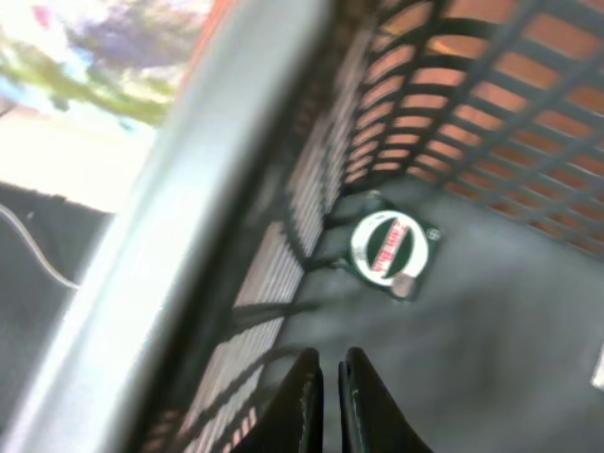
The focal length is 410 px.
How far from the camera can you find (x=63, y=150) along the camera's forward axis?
118.4cm

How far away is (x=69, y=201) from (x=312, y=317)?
1.074 m

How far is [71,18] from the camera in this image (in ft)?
1.928

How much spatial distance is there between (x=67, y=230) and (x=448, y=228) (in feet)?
3.656

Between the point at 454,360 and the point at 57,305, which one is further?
the point at 57,305

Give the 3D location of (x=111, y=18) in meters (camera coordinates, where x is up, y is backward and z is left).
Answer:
(0.273, -0.548, 0.249)

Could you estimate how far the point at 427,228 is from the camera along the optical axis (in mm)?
325

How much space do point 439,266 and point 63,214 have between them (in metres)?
1.128

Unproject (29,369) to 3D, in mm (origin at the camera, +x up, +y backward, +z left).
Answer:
(-366, -1084, 696)

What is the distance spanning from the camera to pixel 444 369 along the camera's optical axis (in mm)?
309

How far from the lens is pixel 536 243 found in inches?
12.85

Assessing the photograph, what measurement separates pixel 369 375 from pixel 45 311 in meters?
1.250

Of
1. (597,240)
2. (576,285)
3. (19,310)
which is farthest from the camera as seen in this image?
(19,310)

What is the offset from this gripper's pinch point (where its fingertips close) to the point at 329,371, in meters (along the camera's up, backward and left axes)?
(-0.075, -0.210, -0.015)

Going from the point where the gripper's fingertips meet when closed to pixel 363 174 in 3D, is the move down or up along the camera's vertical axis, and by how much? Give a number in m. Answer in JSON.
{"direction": "up", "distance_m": 0.075}

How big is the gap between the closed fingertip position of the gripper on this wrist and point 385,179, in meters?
0.251

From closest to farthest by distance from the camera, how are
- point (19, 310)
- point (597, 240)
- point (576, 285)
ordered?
1. point (597, 240)
2. point (576, 285)
3. point (19, 310)

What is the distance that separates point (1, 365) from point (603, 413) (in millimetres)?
1285

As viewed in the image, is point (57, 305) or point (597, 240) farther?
point (57, 305)

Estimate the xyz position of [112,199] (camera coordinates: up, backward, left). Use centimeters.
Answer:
(7.5, -116.7, 52.4)

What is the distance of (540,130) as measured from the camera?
20.9cm

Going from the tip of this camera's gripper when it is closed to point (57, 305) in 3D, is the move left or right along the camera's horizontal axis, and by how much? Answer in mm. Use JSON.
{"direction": "left", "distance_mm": 648}

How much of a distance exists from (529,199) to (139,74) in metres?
0.640

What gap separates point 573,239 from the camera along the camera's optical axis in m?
0.312

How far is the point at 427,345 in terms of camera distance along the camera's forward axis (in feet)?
1.021

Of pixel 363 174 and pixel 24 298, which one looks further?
pixel 24 298

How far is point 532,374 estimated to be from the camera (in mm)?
312
